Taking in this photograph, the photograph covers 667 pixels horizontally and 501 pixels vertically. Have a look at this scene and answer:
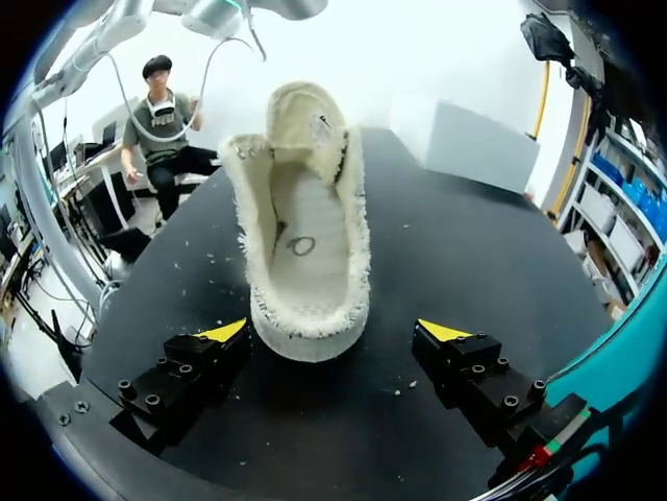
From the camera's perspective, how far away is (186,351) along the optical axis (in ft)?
0.20

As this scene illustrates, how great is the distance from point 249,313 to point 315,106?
6.51 inches

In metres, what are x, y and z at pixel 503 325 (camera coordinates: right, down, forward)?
(0.146, 0.067, 0.142)

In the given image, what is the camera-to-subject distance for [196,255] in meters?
0.18

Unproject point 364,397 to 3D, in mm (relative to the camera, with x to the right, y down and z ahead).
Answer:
(17, 88, 108)

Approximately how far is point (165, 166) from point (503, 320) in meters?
1.52

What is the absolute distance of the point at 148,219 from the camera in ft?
4.43

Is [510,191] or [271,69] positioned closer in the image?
[510,191]

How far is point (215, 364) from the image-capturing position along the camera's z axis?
6.7 centimetres

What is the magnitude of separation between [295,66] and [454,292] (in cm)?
160.6

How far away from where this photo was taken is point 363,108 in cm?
128.4

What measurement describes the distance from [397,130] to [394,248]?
507mm

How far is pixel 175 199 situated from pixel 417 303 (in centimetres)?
141.4

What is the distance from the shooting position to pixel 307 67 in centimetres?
110.2

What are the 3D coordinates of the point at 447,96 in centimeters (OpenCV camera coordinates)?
(77.6, -104.9, 111.9)

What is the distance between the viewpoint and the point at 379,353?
129 mm

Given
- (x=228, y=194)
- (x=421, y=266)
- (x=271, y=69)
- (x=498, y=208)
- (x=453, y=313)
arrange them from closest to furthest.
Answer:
1. (x=453, y=313)
2. (x=421, y=266)
3. (x=228, y=194)
4. (x=498, y=208)
5. (x=271, y=69)

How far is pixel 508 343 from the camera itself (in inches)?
5.03

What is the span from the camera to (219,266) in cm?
17.2

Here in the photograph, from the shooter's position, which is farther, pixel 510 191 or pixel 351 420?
pixel 510 191

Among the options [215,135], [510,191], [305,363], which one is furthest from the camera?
[215,135]

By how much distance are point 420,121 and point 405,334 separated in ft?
1.40

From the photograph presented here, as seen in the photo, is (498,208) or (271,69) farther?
(271,69)
